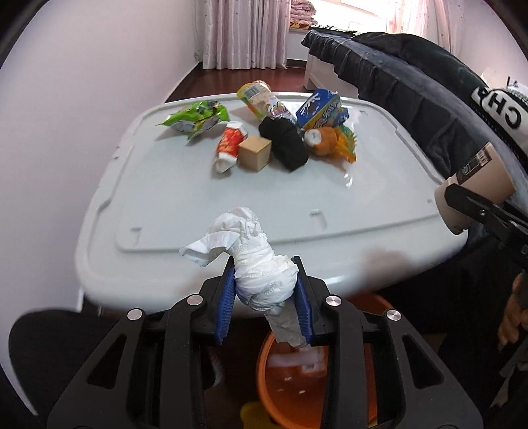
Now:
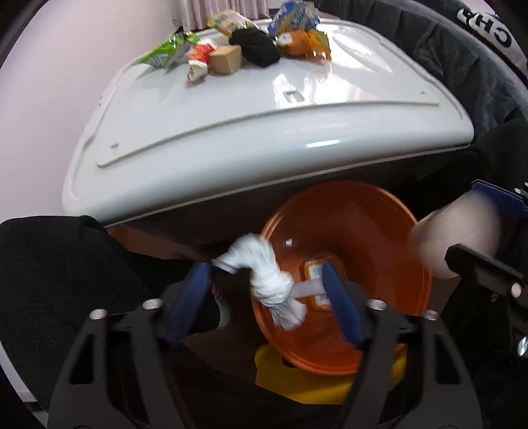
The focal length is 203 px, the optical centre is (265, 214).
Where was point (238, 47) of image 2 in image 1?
[269, 142]
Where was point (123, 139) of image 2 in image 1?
[145, 224]
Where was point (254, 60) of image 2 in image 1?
[283, 160]
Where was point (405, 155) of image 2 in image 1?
[402, 277]
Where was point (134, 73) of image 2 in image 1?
[154, 131]
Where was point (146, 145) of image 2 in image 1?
[172, 246]
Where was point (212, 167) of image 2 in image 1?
hidden
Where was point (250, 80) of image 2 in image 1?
[277, 187]
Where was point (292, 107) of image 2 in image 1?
[316, 235]
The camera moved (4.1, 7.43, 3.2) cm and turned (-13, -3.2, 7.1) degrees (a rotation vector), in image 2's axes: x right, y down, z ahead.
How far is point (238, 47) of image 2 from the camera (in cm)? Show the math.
In image 1: (269, 142)
Lens distortion: too large to triangulate
Estimated depth ≈ 21.1 cm
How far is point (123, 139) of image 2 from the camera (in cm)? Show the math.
In image 1: (145, 224)
Lens distortion: too large to triangulate
Estimated depth ≈ 19.6 cm
